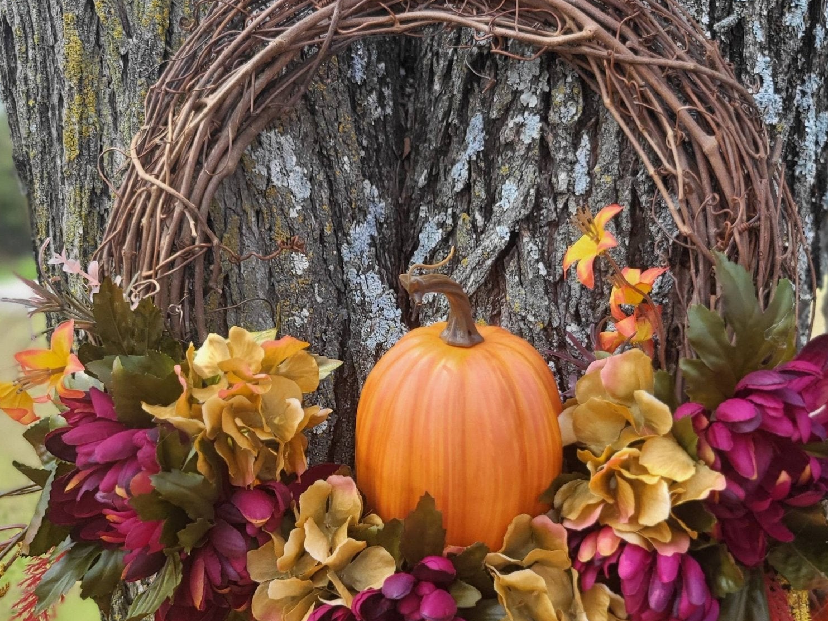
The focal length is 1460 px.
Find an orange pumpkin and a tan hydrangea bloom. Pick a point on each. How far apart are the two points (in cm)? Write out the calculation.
Orange pumpkin: at (459, 423), depth ≈ 90.5 cm
Tan hydrangea bloom: at (630, 457), depth ≈ 89.2 cm
Difference in the image plane ≈ 10.7 cm
Depth difference = 90.5 − 89.2 = 1.3 cm
Distance = √(difference in the image plane² + depth difference²) = √(10.7² + 1.3²) = 10.8 cm
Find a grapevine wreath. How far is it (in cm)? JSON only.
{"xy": [459, 494], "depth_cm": 91.3}
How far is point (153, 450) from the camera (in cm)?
90.3
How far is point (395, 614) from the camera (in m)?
0.892
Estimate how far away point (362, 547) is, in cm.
90.2
